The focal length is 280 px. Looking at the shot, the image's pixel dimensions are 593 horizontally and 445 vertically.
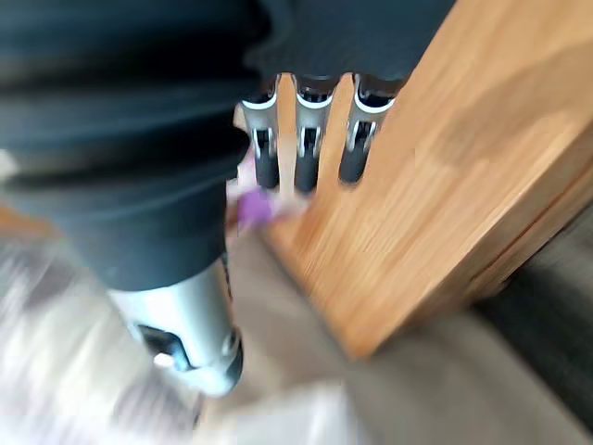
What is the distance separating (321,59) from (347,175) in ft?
0.309

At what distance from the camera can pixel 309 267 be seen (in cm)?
52.0

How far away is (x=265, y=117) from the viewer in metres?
0.128

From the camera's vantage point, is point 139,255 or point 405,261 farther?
point 405,261

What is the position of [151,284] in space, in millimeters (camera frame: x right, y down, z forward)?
(-37, 14, 76)

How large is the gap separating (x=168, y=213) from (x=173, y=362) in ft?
0.191

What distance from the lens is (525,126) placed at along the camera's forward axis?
21.3 centimetres

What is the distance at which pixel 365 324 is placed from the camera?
0.431 m

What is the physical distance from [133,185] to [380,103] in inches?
3.91

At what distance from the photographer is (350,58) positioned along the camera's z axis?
7.0 centimetres

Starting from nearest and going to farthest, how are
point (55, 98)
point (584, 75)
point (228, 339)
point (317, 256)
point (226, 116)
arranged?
point (55, 98) → point (226, 116) → point (228, 339) → point (584, 75) → point (317, 256)

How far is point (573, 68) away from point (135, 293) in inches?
11.37

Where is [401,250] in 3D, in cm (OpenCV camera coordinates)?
(13.9, 2.1, 34.6)

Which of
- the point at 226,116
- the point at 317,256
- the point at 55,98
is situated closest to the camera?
the point at 55,98

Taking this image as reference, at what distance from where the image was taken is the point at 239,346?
127 mm

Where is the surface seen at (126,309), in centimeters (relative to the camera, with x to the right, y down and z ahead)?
(-4.7, 2.2, 8.2)

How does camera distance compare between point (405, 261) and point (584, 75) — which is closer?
point (584, 75)

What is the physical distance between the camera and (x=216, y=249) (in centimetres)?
8.1

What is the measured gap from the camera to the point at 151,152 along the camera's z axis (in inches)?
2.16

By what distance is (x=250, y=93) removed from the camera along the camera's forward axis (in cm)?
6.0

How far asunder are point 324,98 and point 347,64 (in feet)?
0.192

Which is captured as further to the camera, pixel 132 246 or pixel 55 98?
pixel 132 246
